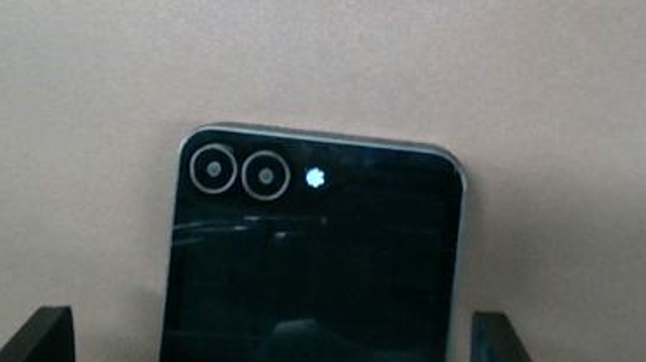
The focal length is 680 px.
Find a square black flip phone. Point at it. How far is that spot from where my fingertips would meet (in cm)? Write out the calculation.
Where the fingertips would meet: pixel (278, 328), depth ≈ 16.4 cm
Square black flip phone: pixel (316, 241), depth ≈ 16.9 cm
Ahead = object depth - fingertip depth = 16.9 - 16.4 = 0.5 cm
Right of the fingertips ≈ 0.9 cm
Down from the fingertips ≈ -2.0 cm
Total distance = √(ahead² + right² + down²) = √(0.5² + 0.9² + (-2.0)²) = 2.2 cm
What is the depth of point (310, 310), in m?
0.170
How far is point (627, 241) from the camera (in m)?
0.170
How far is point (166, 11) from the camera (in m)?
0.186
